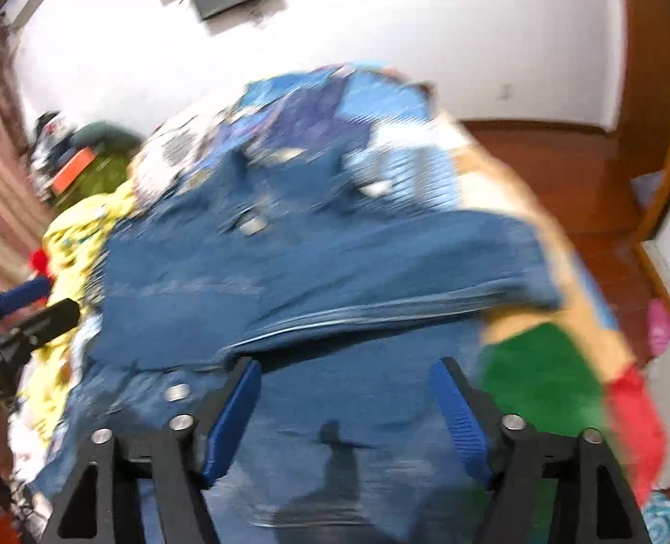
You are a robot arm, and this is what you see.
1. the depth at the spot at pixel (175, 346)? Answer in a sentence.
The estimated depth of the spot at pixel (175, 346) from the camera is 25.1 cm.
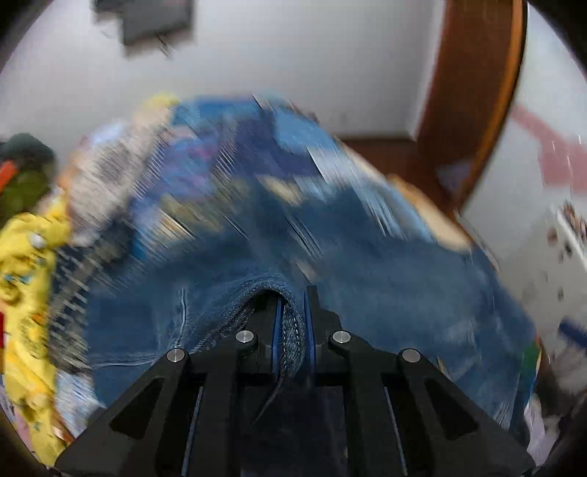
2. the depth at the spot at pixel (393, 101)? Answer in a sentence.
The estimated depth of the spot at pixel (393, 101) from the camera is 155.1 cm.
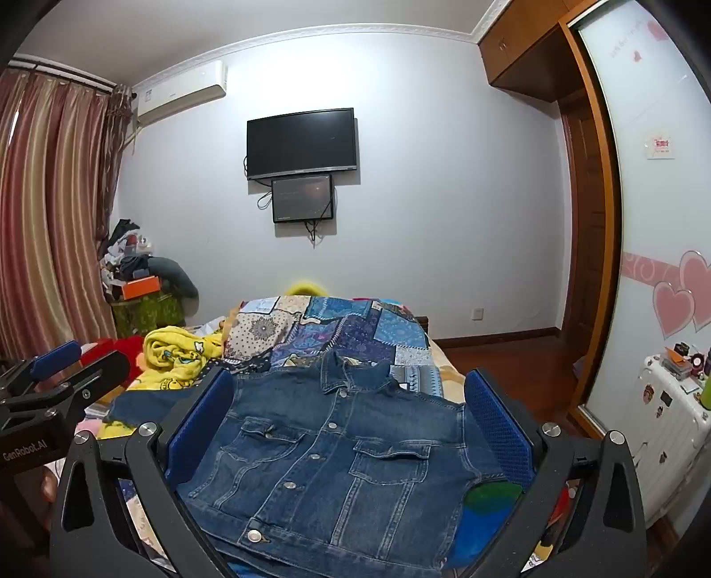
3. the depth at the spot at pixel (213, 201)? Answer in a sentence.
The estimated depth of the spot at pixel (213, 201) from the camera is 168.1 cm.
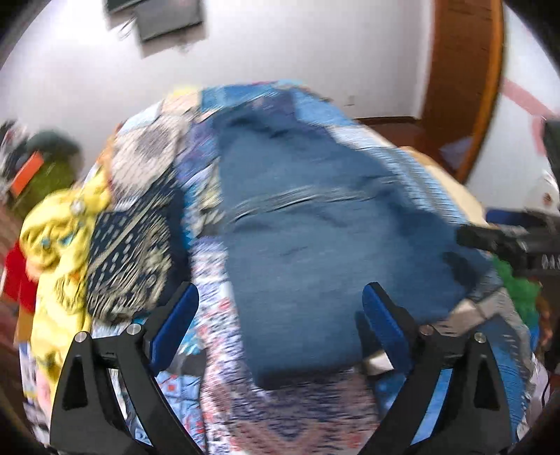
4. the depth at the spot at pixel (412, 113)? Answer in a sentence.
The estimated depth of the spot at pixel (412, 113) from the camera is 171.9 cm.
